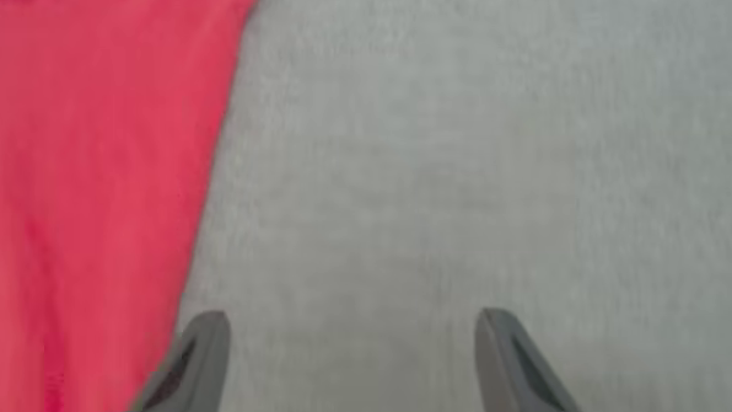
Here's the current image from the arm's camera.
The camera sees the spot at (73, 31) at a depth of 0.284 metres.
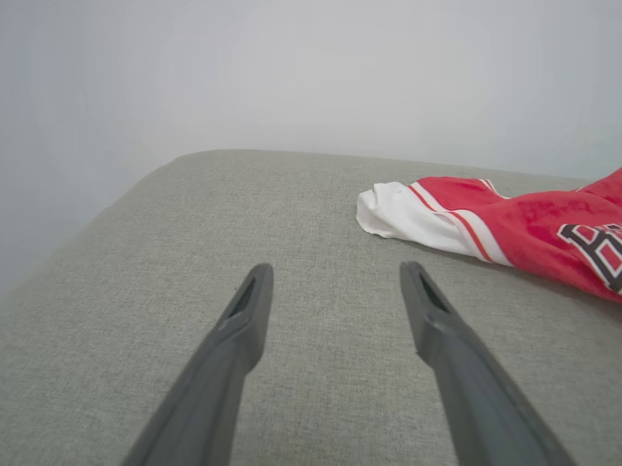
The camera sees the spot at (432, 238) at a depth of 0.253 metres.
